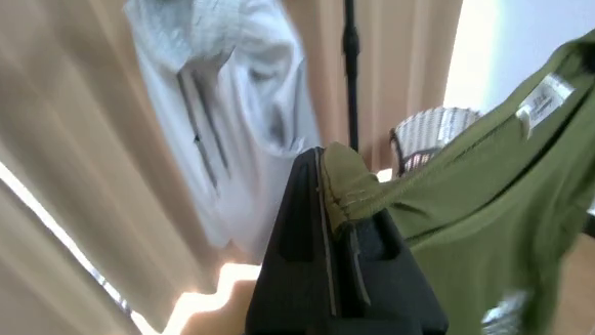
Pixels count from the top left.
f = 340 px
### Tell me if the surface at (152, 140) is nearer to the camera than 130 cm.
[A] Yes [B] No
[A]

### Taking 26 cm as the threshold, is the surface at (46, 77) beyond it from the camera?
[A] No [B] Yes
[B]

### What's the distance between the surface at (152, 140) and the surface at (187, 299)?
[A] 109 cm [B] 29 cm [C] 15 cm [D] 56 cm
[D]

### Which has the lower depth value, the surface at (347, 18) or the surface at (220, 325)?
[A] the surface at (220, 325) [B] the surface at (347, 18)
[B]

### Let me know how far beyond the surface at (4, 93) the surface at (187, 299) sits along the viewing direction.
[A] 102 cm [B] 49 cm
[B]

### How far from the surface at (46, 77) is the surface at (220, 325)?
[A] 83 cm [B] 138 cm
[A]

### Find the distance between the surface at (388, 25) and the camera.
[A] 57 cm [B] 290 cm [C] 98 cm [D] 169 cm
[C]

